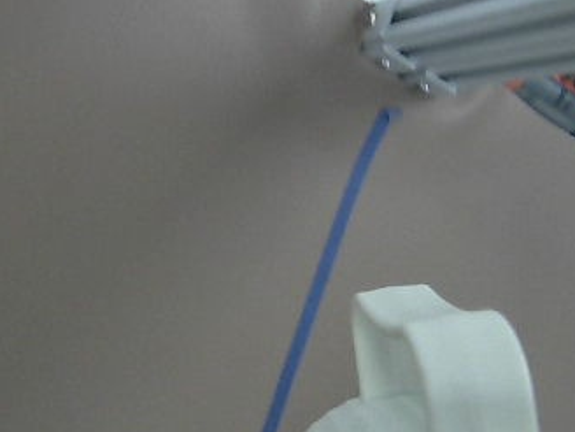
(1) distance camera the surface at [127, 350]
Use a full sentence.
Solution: Relative to the camera, the surface at [127, 350] sits at a depth of 43.3 cm.
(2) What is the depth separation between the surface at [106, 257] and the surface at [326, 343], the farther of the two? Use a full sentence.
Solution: The offset in depth of the surface at [326, 343] relative to the surface at [106, 257] is 7.2 cm.
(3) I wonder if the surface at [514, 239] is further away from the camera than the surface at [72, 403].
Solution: Yes.
